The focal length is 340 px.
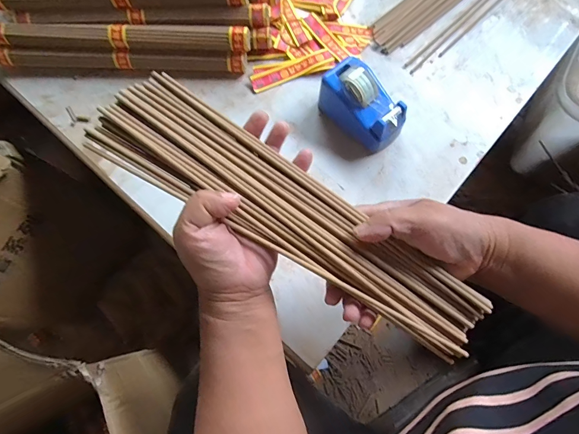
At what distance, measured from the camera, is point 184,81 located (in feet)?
1.462

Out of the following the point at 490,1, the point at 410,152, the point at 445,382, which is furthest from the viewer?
the point at 445,382

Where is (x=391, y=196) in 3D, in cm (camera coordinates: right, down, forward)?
(11.5, -2.3, 38.7)

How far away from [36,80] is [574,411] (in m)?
0.625

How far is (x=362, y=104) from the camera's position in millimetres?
376

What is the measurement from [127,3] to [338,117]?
0.294 metres

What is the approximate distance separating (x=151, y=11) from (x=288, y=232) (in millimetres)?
359

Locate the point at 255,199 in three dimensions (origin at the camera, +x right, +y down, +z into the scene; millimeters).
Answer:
(-25, -13, 258)

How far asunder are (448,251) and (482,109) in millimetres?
261

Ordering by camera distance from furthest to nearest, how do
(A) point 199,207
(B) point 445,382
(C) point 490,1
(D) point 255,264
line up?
(B) point 445,382 > (C) point 490,1 > (D) point 255,264 > (A) point 199,207

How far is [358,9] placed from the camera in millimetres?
471

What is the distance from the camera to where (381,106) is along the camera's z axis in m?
0.368

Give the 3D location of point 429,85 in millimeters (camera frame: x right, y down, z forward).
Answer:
(176, -166, 429)

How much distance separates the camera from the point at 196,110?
0.275m

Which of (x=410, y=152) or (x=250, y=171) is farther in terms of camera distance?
(x=410, y=152)

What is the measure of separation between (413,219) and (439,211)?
0.82 inches

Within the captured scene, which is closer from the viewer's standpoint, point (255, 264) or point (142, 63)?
point (255, 264)

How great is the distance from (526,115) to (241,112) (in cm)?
78.1

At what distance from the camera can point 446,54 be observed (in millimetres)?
442

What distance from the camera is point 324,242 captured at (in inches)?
10.28

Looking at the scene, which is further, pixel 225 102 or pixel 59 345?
pixel 59 345

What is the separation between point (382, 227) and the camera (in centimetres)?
24.6

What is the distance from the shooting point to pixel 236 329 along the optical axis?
25.7cm
